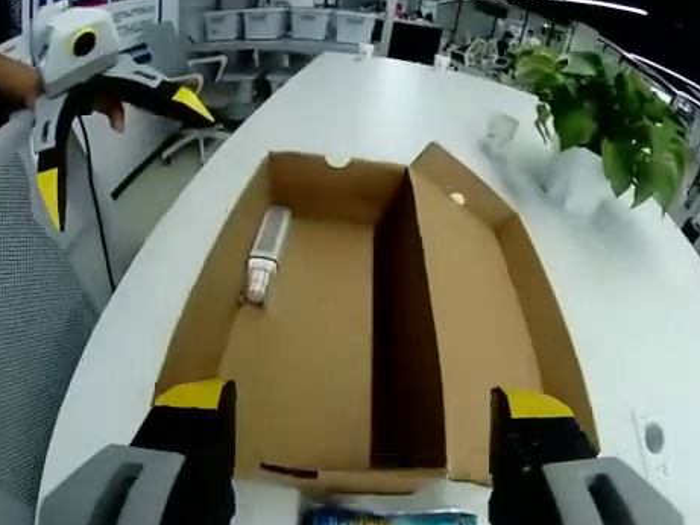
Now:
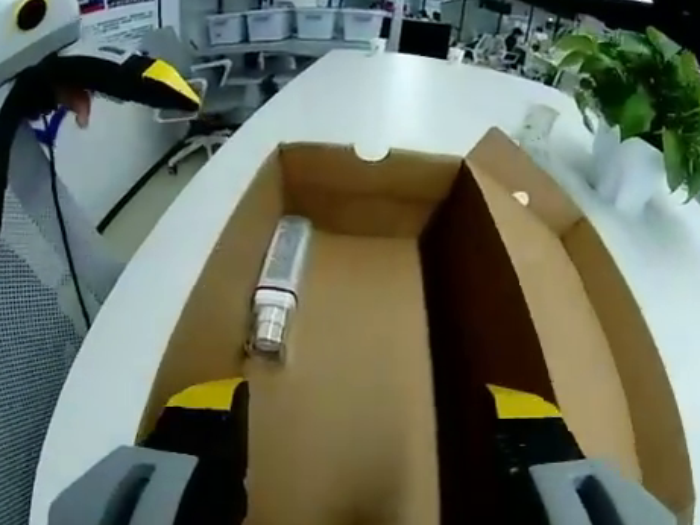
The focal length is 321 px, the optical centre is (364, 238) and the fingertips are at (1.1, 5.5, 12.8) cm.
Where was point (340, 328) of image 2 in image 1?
[308, 288]
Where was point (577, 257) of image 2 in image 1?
[506, 247]
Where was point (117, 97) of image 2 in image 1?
[147, 110]
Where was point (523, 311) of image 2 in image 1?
[427, 297]
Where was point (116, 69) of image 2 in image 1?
[150, 91]
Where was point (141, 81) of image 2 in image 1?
[169, 102]
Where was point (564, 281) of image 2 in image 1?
[483, 264]
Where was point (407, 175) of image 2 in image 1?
[365, 177]
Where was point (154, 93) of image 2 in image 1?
[177, 110]
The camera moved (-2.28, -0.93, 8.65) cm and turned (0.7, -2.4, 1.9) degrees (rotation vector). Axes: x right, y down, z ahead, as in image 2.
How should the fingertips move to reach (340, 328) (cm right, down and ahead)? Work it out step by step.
In image 1: (308, 288)
Lens distortion: small
With the camera's turn undone = (308, 288) rotated by (-0.7, 2.4, -1.9) degrees = (323, 293)
Disparity in y = 293 - 328 = -35 px
Pixels from centre = 293 - 238 = 55 px
Depth = (focal length * move down - pixels from centre * move ahead) / disparity = (321 * (-0.93) - 55 * 8.65) / (-35) = (-298.53 - 475.75) / (-35) = -774.28 / (-35) = 22.1 cm
Right of the camera: about -1.7 cm
Down from the camera: about 6.4 cm
From the fingertips = (right, down, depth) - fingertips = (-1.7, 6.4, 22.1) - (1.1, 5.5, 12.8) = (-2.8, 0.9, 9.3) cm
Between the fingers? no
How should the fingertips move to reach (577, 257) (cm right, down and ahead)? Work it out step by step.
In image 1: (506, 247)
Lens distortion: too large to triangulate
Depth by eye: about 26.6 cm
Right of the camera: about 21.0 cm
Down from the camera: about 1.9 cm
From the fingertips = (right, down, depth) - fingertips = (21.0, 1.9, 26.6) - (1.1, 5.5, 12.8) = (19.9, -3.6, 13.8) cm
Between the fingers? no
